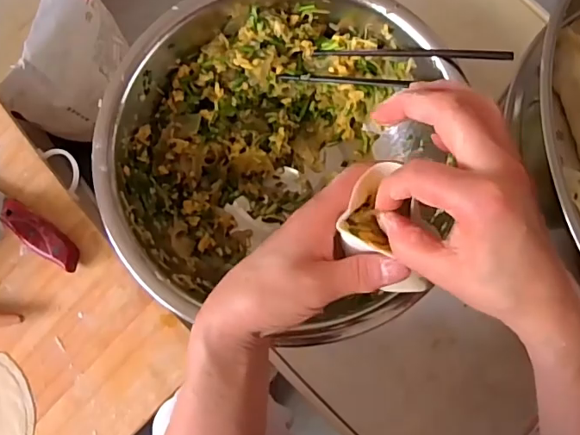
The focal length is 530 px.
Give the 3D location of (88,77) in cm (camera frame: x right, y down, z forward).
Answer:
(-30.1, -20.1, 72.7)

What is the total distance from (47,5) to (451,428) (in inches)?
26.45

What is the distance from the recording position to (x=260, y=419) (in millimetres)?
343

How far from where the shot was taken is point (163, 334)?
1.559 ft

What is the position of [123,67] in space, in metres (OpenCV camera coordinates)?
(-0.151, -0.131, 0.445)

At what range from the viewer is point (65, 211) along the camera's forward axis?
504 millimetres

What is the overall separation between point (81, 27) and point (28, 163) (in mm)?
260

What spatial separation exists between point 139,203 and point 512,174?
32.2 centimetres

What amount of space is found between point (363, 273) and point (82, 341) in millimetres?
310

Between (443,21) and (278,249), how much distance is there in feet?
1.22

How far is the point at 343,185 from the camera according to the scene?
12.57 inches

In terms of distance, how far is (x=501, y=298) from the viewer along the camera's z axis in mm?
263

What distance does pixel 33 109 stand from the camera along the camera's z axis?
69.2 centimetres

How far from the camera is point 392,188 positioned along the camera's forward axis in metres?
0.29

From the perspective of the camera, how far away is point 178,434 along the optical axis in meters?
0.32

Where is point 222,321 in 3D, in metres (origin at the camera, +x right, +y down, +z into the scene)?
(-0.041, 0.063, 0.316)

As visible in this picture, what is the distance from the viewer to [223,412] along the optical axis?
0.32 metres
